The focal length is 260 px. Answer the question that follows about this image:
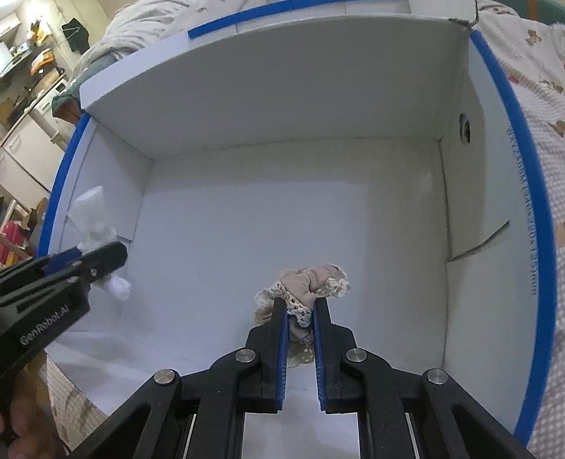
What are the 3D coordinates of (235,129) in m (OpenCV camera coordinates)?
(-0.045, -0.093, 0.228)

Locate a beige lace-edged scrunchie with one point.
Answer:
(310, 280)

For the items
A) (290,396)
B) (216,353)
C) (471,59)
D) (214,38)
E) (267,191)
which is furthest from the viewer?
(214,38)

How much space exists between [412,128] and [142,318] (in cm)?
31.4

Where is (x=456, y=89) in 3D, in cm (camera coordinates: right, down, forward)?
(11.4, -9.7, 12.8)

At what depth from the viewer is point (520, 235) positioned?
69mm

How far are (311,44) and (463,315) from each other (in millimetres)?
194

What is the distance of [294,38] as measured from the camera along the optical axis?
0.419ft

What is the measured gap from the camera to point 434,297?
0.527 feet

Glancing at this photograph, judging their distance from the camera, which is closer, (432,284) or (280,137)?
(432,284)

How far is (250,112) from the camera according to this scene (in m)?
0.203

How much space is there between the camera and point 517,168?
7.0 centimetres

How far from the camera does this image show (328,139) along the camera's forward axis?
225mm

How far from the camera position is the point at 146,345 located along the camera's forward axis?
217mm

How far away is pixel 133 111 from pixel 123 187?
9.5 centimetres

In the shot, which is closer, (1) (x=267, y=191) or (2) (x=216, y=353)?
(2) (x=216, y=353)

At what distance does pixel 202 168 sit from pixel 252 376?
0.773 feet

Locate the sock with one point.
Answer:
(90, 217)

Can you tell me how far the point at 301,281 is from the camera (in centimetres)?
11.8
